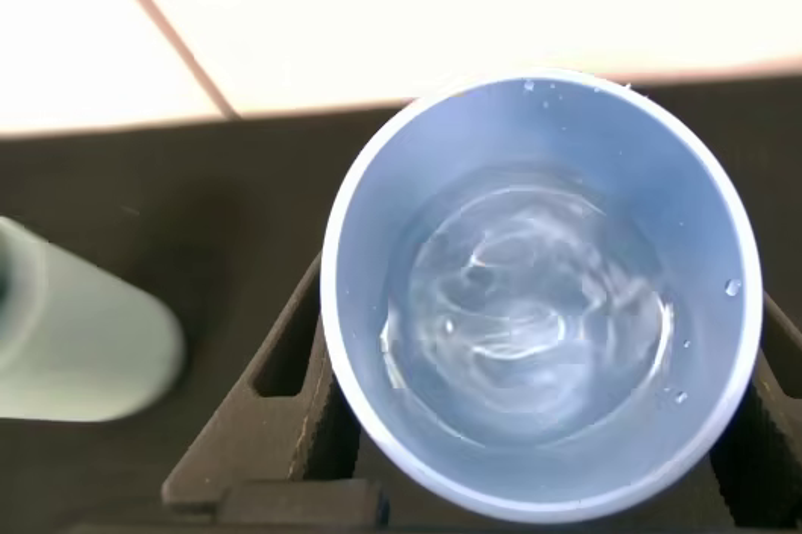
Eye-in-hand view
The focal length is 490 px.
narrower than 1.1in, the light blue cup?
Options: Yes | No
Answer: No
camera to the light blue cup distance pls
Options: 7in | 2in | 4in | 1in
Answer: 4in
